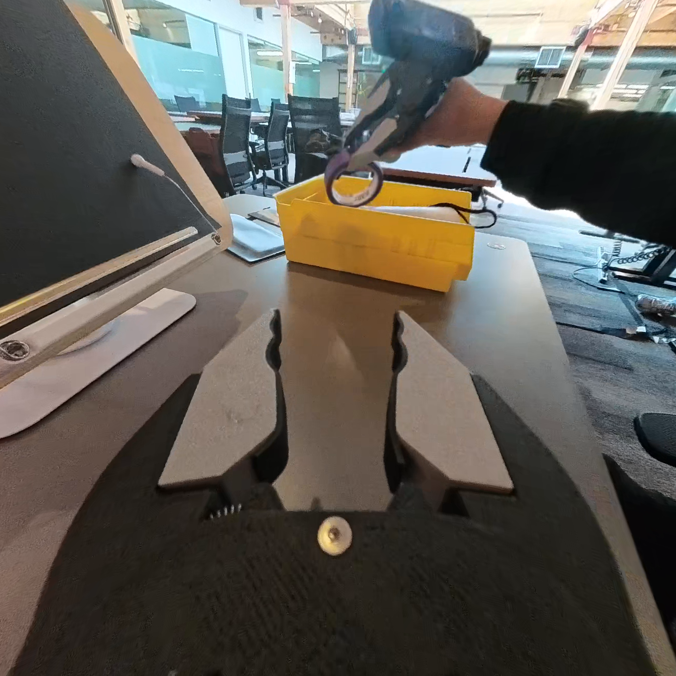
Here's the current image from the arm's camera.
- Tell me the distance between pixel [657, 48] and pixel [154, 286]. Use cm. Use a full sentence.
- Going straight from pixel [657, 48] to pixel [154, 286] covers 842.0 centimeters.
- Distance to pixel [345, 117] exceeds distance to pixel [605, 342] by how much, in cm? Use a full sentence.
- Measured from the camera, pixel [345, 117] sits behind pixel [605, 342] by 328.3 centimeters.
- Is pixel [154, 286] less than 30 centimeters from the camera? Answer yes or no.
- Yes.
- So how far away from us is pixel [9, 532] in this picture, in cm? Use a full sentence.
- The camera is separated from pixel [9, 532] by 17.4 centimeters.
- Compute the depth of pixel [657, 48] in camera coordinates. Use cm. Use a full sentence.
- Pixel [657, 48] is at a depth of 465.8 centimeters.
- What is the depth value of pixel [113, 644], in cm? Use a full sentence.
- Relative to the camera, pixel [113, 644] sits at a depth of 3.9 centimeters.
- Give me the range from the camera to pixel [234, 450]. Use cm. Use a full sentence.
- Along the camera's viewing axis, pixel [234, 450] is 6.8 centimeters out.
- how far is it pixel [605, 342] to pixel [345, 117]
Use cm. Use a full sentence.
- Taking depth into account, pixel [605, 342] and pixel [345, 117] are 527.2 centimeters apart.
